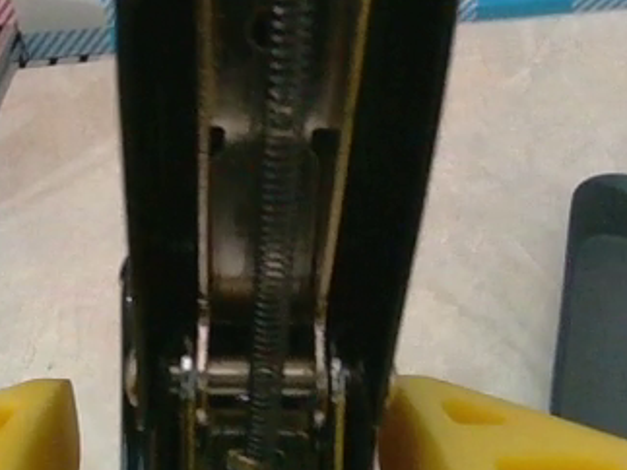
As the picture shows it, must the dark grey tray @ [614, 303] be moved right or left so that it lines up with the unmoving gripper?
left

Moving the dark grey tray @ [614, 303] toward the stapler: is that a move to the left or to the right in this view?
left

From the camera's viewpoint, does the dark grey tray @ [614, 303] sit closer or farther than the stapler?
farther

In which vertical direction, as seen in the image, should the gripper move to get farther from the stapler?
down

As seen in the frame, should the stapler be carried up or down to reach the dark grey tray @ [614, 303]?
down

